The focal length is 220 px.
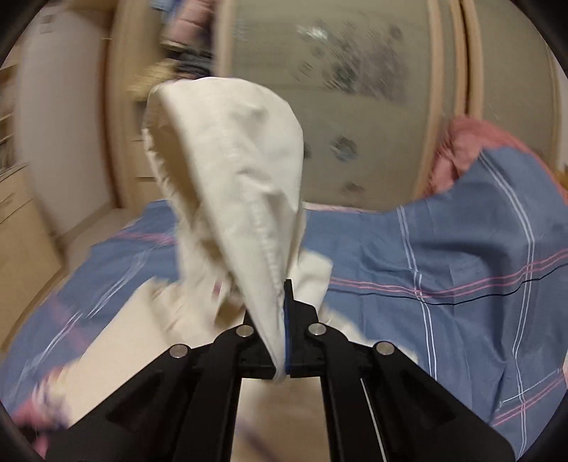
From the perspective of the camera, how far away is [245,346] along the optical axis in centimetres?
7.4

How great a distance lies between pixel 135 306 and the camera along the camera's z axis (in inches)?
10.31

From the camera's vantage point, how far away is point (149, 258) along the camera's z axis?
0.392 meters

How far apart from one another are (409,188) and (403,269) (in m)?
0.417

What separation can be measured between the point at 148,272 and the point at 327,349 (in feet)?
1.314

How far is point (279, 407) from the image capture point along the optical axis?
0.602 feet

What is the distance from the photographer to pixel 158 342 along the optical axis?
228mm

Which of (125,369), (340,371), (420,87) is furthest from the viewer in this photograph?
(420,87)

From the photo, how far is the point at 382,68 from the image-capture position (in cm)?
49.4

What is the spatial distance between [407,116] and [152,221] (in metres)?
0.854

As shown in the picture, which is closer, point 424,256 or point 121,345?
point 121,345

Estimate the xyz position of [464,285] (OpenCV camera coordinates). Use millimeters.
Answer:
(345, 102, 294)

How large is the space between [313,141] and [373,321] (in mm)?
572

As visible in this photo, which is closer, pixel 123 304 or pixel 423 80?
pixel 123 304

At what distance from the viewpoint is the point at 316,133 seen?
25.80 inches

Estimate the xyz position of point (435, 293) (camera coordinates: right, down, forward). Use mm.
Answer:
(299, 121, 334)

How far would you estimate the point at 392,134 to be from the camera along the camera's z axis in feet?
1.978
